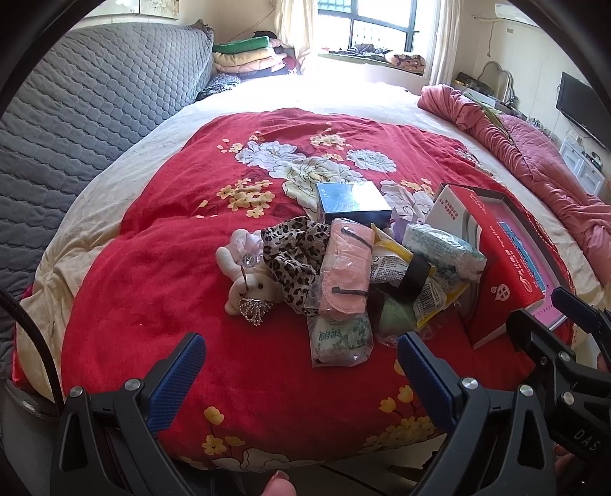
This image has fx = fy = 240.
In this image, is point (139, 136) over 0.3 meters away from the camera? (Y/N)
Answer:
Y.
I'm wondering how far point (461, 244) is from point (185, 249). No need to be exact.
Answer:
That's roughly 30 centimeters.
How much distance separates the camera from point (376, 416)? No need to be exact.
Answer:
Close to 17 centimeters.
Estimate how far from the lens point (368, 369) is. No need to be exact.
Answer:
19 centimeters from the camera.
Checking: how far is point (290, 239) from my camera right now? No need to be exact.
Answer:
It's 21 centimeters away.
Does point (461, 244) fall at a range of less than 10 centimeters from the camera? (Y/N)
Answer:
N.
